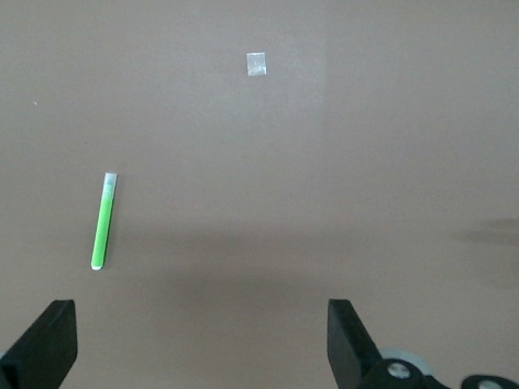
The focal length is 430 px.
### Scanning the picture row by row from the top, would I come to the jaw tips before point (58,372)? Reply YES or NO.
YES

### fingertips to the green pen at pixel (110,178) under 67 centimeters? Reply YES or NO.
YES

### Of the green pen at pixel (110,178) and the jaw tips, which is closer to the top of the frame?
the green pen at pixel (110,178)

